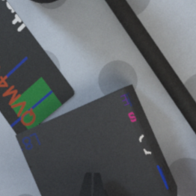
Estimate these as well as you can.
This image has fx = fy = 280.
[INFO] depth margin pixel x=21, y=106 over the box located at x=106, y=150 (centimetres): 4
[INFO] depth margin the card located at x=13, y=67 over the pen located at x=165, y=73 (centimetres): 4
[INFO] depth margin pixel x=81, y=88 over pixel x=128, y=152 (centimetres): 3
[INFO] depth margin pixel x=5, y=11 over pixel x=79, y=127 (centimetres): 4
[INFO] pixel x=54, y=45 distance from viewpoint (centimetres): 18
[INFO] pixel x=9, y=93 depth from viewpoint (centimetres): 19
